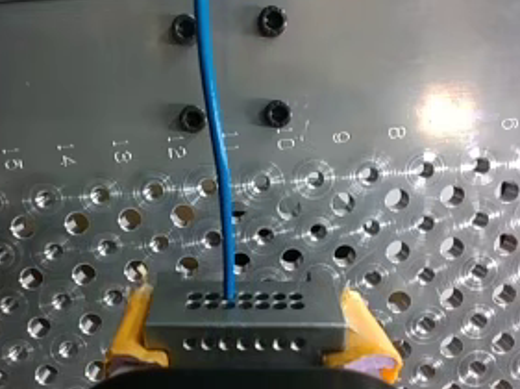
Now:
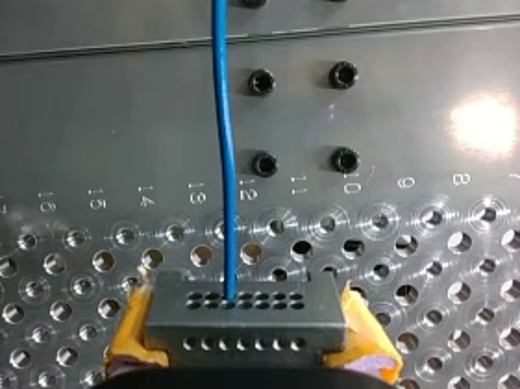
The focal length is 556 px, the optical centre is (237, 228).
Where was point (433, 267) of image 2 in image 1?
[372, 226]
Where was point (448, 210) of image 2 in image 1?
[385, 166]
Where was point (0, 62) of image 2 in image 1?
out of view
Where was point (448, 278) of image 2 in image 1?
[387, 238]
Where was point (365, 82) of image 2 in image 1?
[295, 29]
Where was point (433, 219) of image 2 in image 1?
[371, 176]
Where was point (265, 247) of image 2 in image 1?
[196, 208]
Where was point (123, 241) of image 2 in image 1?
[43, 205]
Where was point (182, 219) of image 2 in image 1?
[107, 180]
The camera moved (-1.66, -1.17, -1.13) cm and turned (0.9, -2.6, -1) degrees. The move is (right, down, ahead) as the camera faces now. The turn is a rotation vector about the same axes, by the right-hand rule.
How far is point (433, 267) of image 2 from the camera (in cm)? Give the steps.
Same point in image 1: (372, 226)
Lens distortion: small
Without the rotation = (372, 226) rotated by (-0.9, 2.6, 1) degrees = (399, 237)
Disparity in x = 399 - 433 = -34 px
Pixels from centre = 399 - 237 = 162 px
Depth = (focal length * move right - pixels from centre * move ahead) / disparity = (556 * (-1.66) - 162 * (-1.13)) / (-34) = (-922.96 - (-183.06)) / (-34) = -739.9 / (-34) = 21.8 cm
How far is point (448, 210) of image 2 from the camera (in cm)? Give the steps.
Same point in image 1: (385, 166)
Lens distortion: small
Without the rotation = (385, 166) rotated by (-0.9, 2.6, 1) degrees = (413, 177)
Disparity in x = 413 - 448 = -35 px
Pixels from centre = 413 - 237 = 176 px
Depth = (focal length * move right - pixels from centre * move ahead) / disparity = (556 * (-1.66) - 176 * (-1.13)) / (-35) = (-922.96 - (-198.88)) / (-35) = -724.08 / (-35) = 20.7 cm
